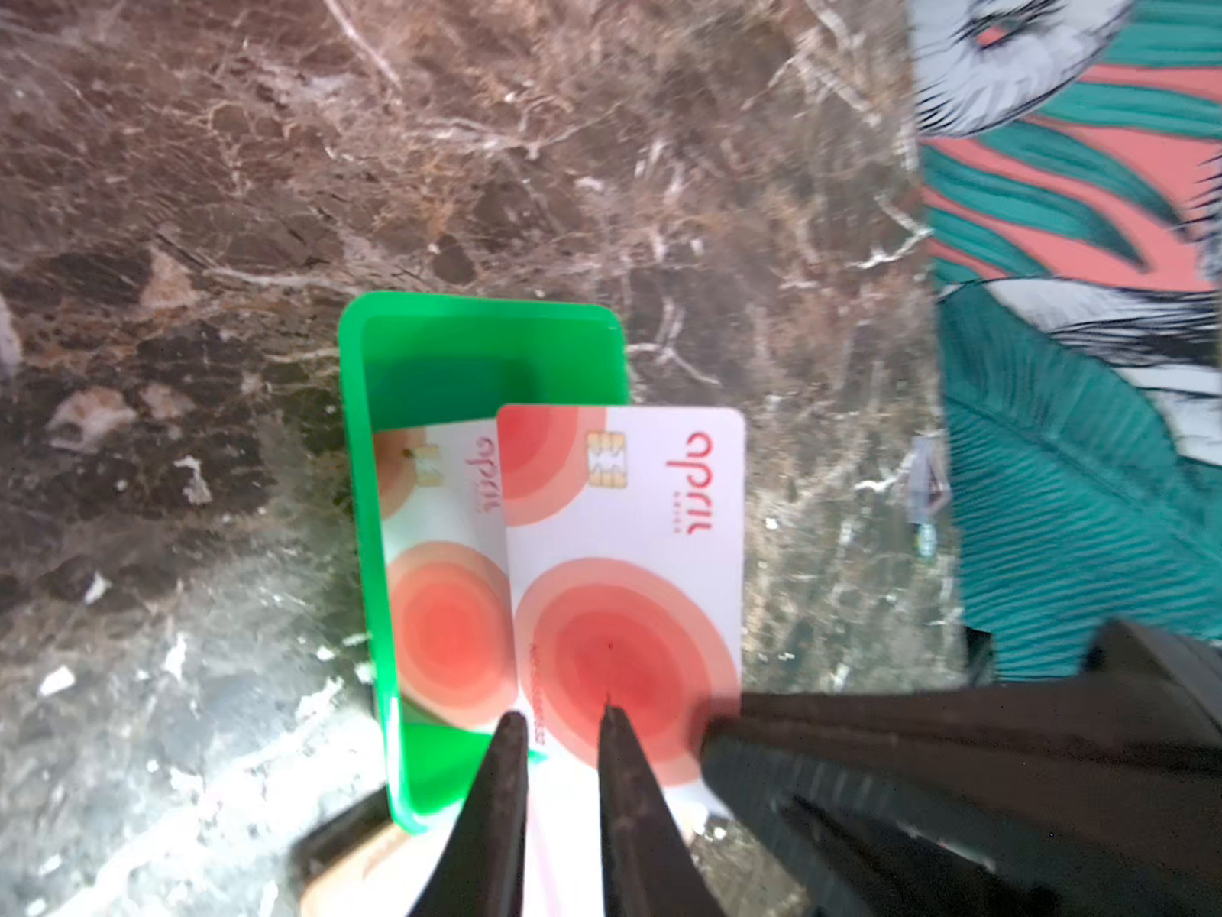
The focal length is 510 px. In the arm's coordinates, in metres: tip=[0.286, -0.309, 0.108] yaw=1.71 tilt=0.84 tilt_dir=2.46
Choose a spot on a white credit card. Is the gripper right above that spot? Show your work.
White credit card: pixel (627, 570)
Where the gripper would land: (420, 651)
Offset right in the picture: about 0.013 m
Offset up in the picture: about 0.027 m
Picture right, in the arm's axes = (cos(yaw), sin(yaw)) = (cos(1.71), sin(1.71)) = (-0.139, 0.990)
Picture up, in the arm's axes = (-sin(yaw), cos(yaw)) = (-0.990, -0.139)
Move = offset right * picture right + offset up * picture up = 0.013 * (-0.139, 0.990) + 0.027 * (-0.990, -0.139) = (-0.029, 0.009) m
New position = tip + move = (0.286, -0.309) + (-0.029, 0.009) = (0.257, -0.300) m
Length of the move = sqrt((-0.029)^2 + 0.009^2) = 0.030 m
Lined up (within 0.02 m)? 0.030 >= 0.02, so no
